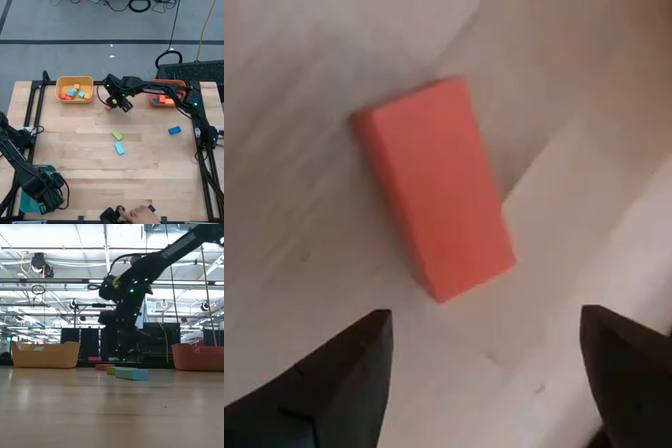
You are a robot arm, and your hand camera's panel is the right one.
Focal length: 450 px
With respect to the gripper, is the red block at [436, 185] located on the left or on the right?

Left

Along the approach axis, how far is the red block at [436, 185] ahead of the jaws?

2.4 centimeters

